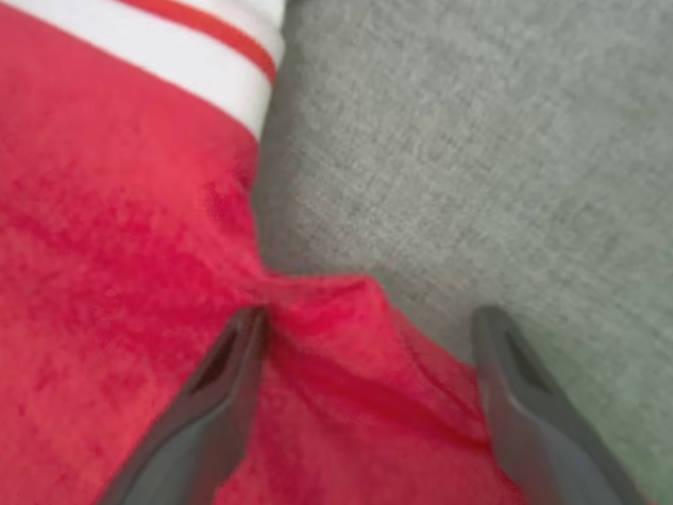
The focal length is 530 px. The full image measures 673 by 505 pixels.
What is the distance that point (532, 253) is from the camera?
8.6cm

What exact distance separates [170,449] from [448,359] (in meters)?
0.048

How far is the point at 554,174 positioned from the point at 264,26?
55mm

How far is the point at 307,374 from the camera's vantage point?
3.89 inches

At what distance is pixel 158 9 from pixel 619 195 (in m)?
0.084

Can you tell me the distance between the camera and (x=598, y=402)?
3.31 inches

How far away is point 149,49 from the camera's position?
0.096m

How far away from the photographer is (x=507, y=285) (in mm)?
87

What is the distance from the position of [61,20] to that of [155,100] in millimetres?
26

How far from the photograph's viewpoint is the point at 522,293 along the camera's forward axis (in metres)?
0.087

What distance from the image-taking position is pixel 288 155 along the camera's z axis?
96 mm

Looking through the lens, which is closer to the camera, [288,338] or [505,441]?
[505,441]

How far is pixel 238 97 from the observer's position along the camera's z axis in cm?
9.3

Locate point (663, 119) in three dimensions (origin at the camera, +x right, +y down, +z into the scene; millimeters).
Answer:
(53, -22, 82)

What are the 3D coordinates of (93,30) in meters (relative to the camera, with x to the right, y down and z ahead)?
(-0.045, -0.041, 0.100)

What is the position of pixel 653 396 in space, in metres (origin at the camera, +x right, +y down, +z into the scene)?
(0.053, 0.024, 0.082)

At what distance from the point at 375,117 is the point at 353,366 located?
0.145 ft

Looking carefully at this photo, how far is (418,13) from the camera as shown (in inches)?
3.57
